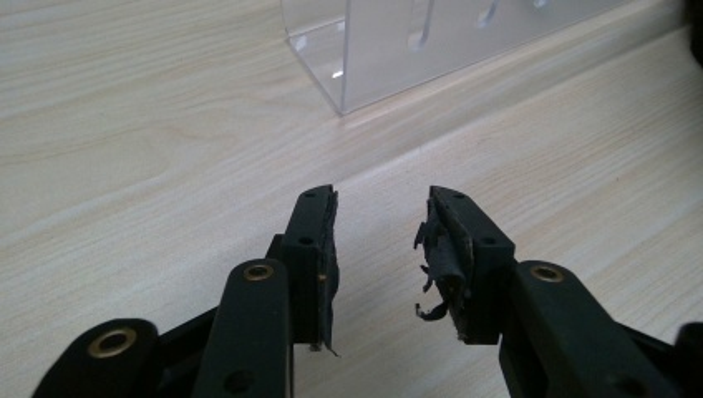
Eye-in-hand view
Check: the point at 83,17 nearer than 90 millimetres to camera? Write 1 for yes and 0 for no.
0
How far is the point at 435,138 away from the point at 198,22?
152 millimetres
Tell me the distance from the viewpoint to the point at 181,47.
197 millimetres
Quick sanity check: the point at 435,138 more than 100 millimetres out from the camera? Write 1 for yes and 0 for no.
1
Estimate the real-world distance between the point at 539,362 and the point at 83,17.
268 millimetres
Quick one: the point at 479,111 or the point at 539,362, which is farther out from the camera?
The point at 479,111
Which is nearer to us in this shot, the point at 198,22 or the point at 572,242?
The point at 572,242
